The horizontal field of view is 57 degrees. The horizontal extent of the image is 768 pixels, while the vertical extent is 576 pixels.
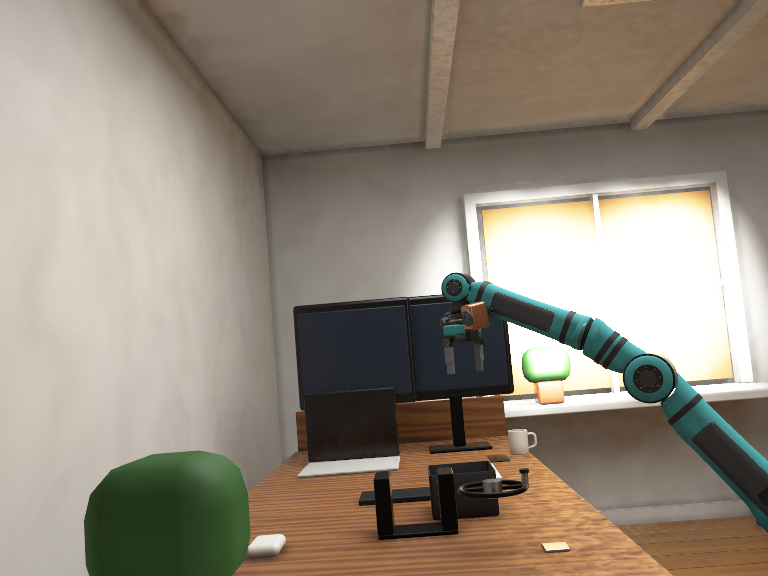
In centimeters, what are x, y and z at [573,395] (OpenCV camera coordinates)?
(126.9, 72.0, 474.6)

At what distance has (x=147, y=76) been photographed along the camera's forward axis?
2779mm

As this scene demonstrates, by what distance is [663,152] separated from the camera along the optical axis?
4.87 m

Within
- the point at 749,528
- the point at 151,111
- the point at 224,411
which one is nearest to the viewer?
the point at 151,111

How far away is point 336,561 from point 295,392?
3268 millimetres

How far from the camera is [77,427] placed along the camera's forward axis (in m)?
1.97

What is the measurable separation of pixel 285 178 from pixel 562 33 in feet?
7.38

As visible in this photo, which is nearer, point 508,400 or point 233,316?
point 233,316

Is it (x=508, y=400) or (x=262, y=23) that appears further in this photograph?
(x=508, y=400)

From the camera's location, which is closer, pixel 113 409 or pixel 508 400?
pixel 113 409

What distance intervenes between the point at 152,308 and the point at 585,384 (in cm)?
304.0

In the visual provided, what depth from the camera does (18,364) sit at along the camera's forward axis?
1701mm

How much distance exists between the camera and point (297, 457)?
3.39 meters

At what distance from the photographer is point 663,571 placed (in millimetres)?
1350

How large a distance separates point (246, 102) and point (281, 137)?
67.1cm

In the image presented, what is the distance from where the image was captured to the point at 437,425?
358.4cm

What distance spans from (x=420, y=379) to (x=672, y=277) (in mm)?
2337

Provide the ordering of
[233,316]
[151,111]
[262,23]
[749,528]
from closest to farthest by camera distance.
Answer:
[151,111] → [262,23] → [233,316] → [749,528]

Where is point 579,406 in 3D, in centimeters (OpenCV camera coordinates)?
(115.6, 70.1, 419.0)

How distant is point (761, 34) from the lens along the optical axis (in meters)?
3.60

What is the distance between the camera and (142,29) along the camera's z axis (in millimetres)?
2767

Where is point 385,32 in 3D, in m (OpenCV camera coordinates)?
(0.007, -1.164, 3.228)

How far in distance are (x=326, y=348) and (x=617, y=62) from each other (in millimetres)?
2204
